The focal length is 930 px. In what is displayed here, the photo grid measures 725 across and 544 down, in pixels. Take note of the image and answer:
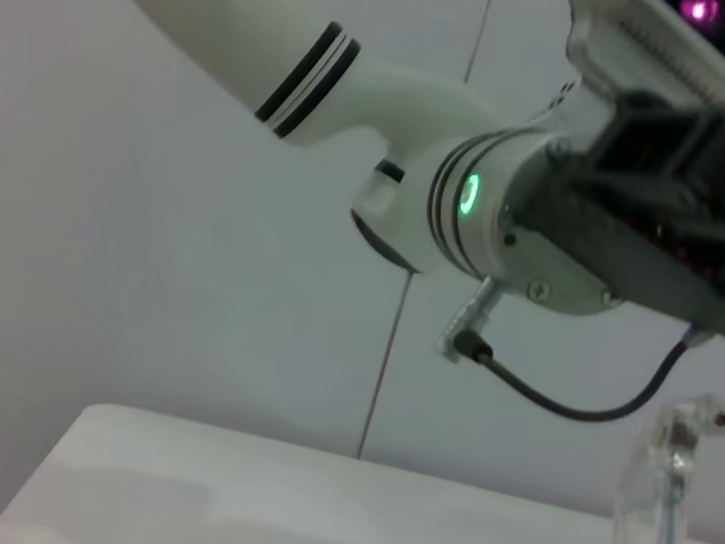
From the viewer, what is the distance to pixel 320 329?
29.06 inches

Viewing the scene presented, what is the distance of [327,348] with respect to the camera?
0.742m

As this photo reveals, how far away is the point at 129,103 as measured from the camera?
690mm

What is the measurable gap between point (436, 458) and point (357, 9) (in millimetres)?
363

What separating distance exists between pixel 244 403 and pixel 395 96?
398 millimetres

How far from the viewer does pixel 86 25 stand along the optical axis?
2.221ft

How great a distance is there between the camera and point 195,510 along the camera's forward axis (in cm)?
56.3

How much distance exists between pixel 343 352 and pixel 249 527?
21.1 cm

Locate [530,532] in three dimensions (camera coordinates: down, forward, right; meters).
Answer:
(0.198, 0.702, 0.128)

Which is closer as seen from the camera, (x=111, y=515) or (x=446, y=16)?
(x=111, y=515)

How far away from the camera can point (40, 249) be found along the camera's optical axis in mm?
709

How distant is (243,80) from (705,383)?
1.746ft

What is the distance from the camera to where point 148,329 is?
28.64 inches

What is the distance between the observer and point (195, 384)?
0.740 meters

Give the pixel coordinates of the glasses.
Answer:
(659, 540)

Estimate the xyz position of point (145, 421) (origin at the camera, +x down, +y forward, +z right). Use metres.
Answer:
(0.113, 0.703, -0.163)

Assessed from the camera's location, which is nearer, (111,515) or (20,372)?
(111,515)
